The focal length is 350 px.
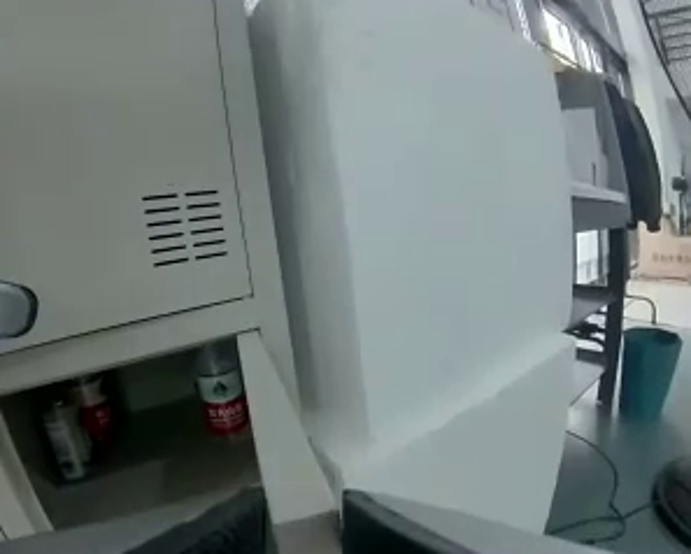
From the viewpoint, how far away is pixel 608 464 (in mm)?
870

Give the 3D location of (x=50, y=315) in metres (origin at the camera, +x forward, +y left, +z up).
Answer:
(0.212, 0.223, -0.023)

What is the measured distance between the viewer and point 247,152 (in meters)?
0.312

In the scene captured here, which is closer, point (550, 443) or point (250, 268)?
point (250, 268)

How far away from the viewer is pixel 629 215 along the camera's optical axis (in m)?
1.122

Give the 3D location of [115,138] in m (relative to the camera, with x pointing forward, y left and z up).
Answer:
(0.241, 0.181, 0.117)

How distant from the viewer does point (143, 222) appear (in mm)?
258

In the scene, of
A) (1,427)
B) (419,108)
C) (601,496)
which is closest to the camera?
(1,427)

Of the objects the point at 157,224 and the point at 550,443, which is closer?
the point at 157,224

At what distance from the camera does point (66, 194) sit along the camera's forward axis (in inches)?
8.65

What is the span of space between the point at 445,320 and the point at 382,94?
9.80 inches

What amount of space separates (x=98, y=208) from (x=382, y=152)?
255mm

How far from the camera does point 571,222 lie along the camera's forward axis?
0.592 m

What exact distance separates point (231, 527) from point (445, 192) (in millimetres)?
379

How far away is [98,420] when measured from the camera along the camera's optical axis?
43.6 cm

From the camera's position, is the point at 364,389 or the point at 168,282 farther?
the point at 364,389

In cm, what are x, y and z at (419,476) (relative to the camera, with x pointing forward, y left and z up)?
(35.0, -8.7, -21.9)

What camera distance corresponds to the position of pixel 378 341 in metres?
0.338

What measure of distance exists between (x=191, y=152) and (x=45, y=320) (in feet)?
0.599

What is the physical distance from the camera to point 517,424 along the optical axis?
1.538 feet

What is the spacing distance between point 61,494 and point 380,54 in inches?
25.98

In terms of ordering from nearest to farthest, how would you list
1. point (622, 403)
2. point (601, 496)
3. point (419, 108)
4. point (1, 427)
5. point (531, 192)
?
point (1, 427) → point (419, 108) → point (531, 192) → point (601, 496) → point (622, 403)

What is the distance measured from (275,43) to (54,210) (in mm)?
262
